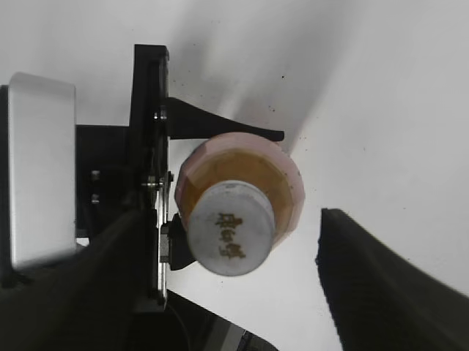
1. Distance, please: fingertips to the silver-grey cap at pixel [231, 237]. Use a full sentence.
Right now, the silver-grey cap at pixel [231, 237] is 1.3 cm from the gripper tips.
